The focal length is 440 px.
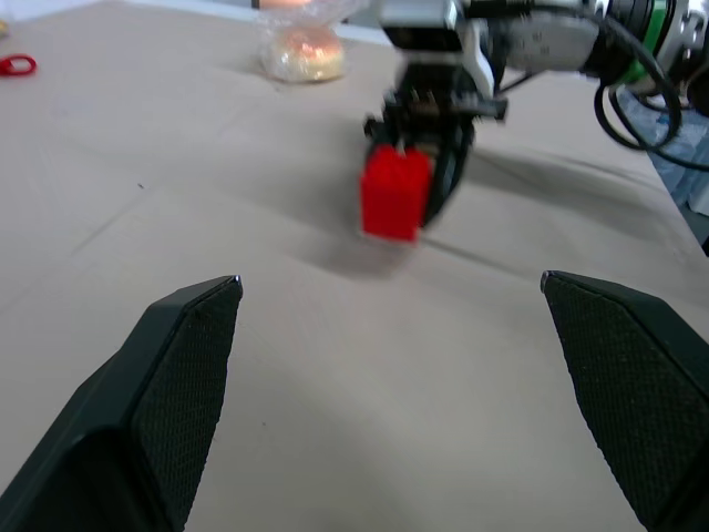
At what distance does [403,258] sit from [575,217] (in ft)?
0.49

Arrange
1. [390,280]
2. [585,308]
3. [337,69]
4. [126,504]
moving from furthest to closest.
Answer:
[337,69] → [390,280] → [585,308] → [126,504]

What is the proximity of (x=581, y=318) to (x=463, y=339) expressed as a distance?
13.8cm

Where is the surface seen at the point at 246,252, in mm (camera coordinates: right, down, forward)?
(-65, -9, 264)

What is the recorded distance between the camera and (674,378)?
0.202ft

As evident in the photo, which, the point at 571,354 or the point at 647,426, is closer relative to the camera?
the point at 647,426

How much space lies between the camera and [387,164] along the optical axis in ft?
0.77

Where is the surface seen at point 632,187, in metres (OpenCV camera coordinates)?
(0.234, -0.067, 0.365)

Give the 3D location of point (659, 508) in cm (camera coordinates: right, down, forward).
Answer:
(4.5, 3.6, 6.3)

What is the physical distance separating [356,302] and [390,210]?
0.174ft

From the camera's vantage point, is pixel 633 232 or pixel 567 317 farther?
pixel 633 232

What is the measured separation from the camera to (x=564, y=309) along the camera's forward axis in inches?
3.74

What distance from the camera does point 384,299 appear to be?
9.52 inches

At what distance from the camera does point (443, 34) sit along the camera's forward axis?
225 mm

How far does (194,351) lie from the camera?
7.5 cm

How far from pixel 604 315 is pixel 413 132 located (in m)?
0.22

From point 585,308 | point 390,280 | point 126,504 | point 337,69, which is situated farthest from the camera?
point 337,69

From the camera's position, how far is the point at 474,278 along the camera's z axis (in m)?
0.26

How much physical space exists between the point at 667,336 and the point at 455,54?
0.725 feet

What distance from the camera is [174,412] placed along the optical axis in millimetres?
67

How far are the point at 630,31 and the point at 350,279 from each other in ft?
0.82

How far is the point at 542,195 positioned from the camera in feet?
1.12

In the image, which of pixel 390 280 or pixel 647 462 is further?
pixel 390 280
